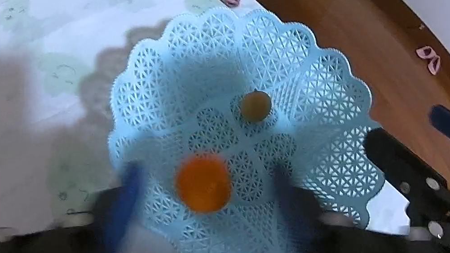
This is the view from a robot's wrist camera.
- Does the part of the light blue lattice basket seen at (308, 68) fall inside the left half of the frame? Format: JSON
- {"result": "no"}
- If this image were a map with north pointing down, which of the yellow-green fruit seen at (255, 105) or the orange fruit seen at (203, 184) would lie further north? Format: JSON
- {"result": "the orange fruit"}
